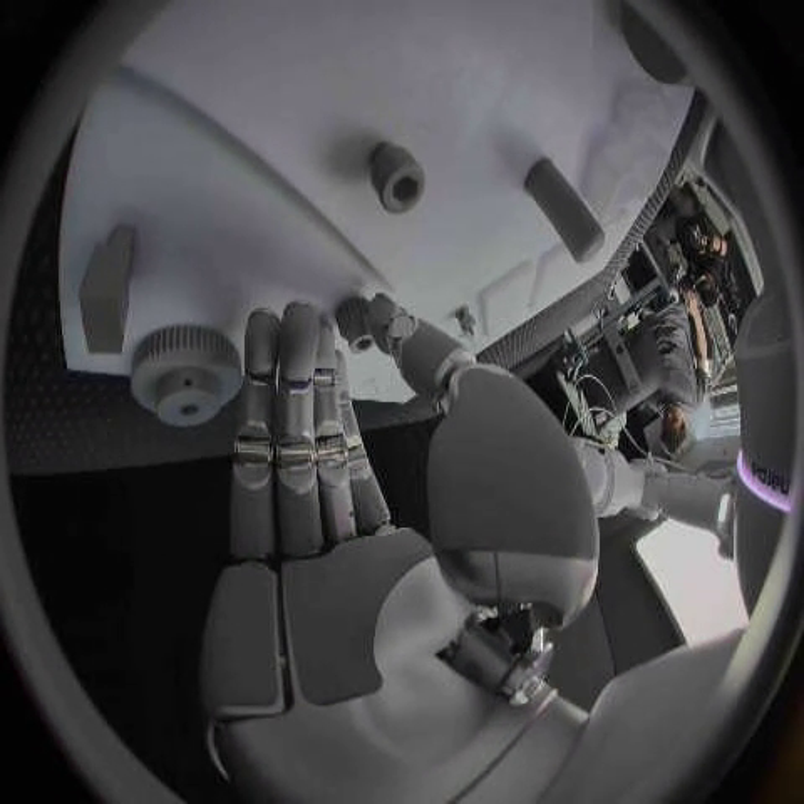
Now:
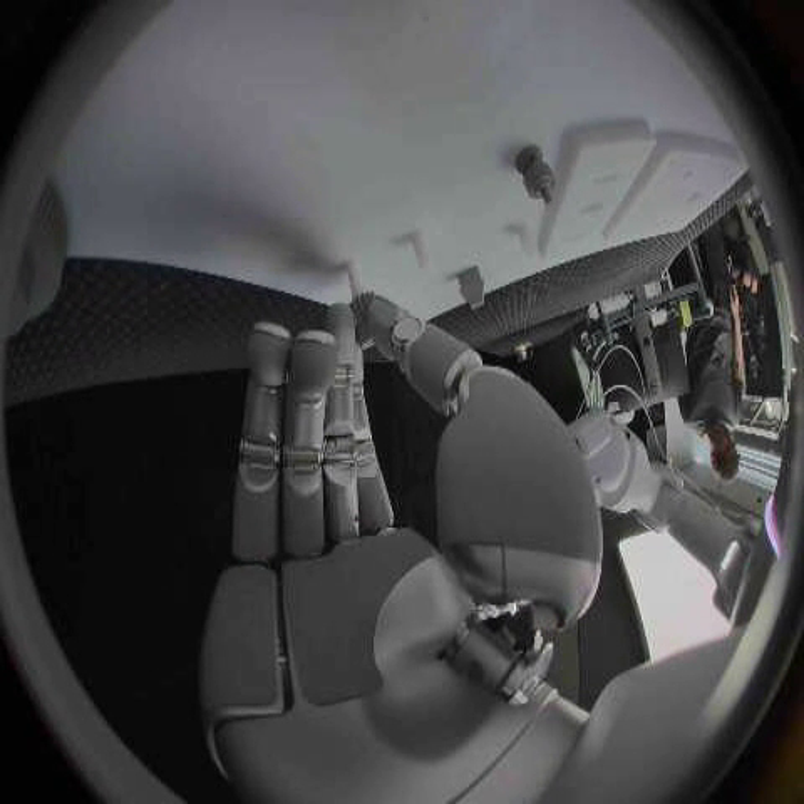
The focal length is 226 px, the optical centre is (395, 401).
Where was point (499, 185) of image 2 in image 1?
[448, 324]
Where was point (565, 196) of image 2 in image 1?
[488, 314]
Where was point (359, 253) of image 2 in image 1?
[376, 372]
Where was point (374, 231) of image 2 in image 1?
[384, 362]
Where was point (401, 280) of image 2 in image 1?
[399, 378]
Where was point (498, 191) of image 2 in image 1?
[448, 326]
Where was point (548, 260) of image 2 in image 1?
[497, 335]
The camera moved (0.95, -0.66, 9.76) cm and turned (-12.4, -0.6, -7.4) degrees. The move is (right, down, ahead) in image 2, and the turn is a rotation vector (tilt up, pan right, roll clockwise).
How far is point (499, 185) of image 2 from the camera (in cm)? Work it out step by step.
Same point in image 1: (448, 324)
Lens distortion: too large to triangulate
Depth ≈ 8.3 cm
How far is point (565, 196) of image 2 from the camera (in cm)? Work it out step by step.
Same point in image 1: (488, 314)
Lens distortion: too large to triangulate
Depth ≈ 8.2 cm
